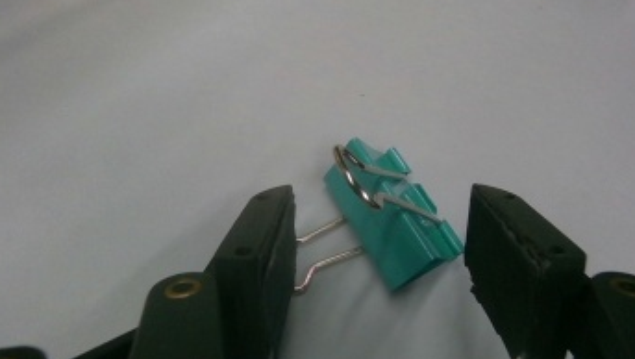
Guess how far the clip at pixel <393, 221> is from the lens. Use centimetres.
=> Approximately 11cm.
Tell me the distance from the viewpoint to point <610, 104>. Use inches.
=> Approximately 7in.
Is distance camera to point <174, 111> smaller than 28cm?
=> Yep.
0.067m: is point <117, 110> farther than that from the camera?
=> Yep.
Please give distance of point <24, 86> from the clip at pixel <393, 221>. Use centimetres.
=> Approximately 13cm.
